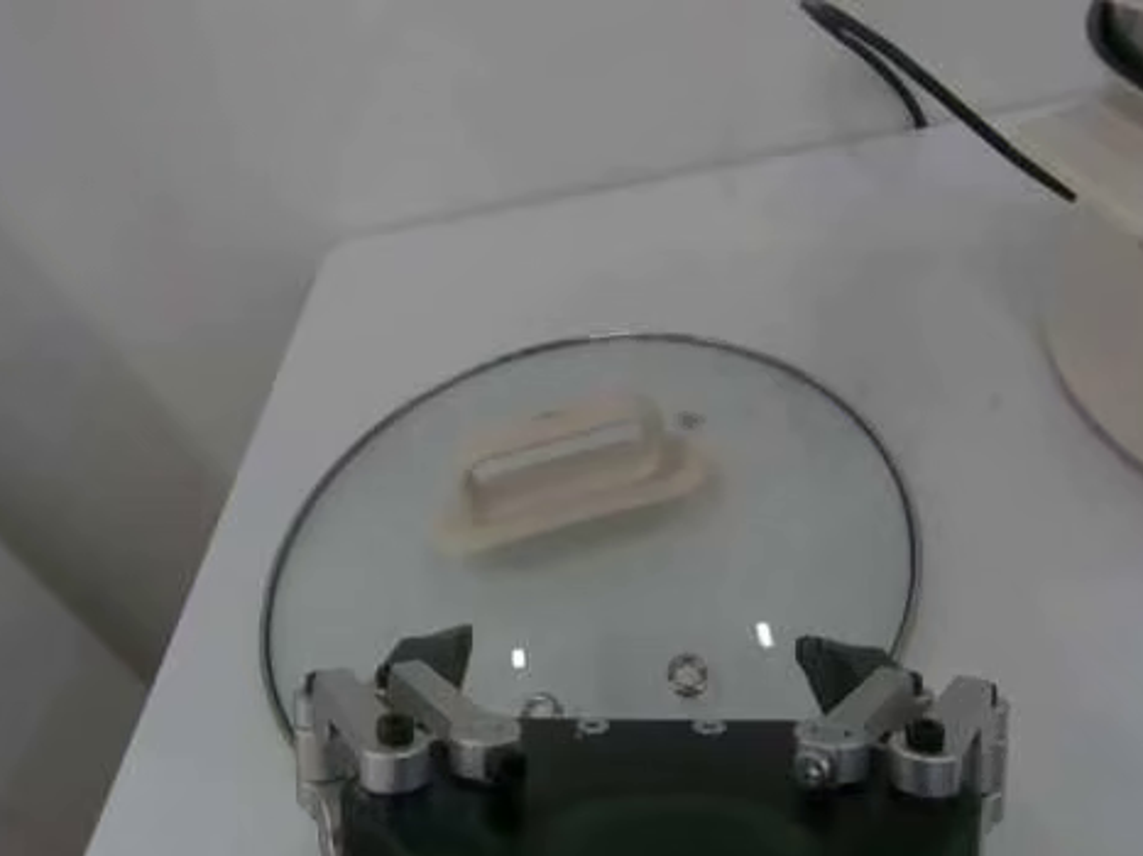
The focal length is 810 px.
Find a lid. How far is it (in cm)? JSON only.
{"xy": [625, 502], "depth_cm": 32.0}
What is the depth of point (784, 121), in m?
0.585
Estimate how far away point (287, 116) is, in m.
0.551
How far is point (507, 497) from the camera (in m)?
0.323
